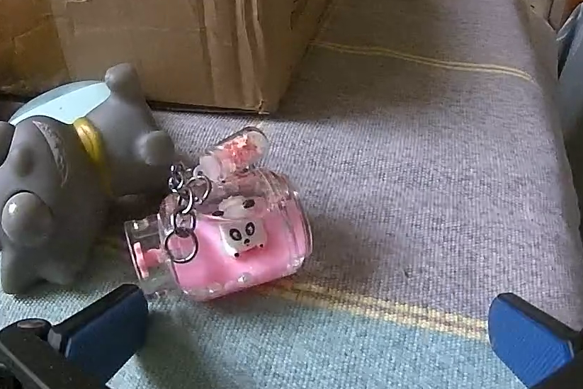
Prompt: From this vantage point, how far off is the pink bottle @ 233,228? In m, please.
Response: 0.142

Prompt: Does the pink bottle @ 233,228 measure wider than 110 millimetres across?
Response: no

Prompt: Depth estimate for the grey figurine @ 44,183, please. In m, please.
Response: 0.140

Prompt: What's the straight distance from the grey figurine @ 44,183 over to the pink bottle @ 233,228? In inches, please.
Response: 2.3

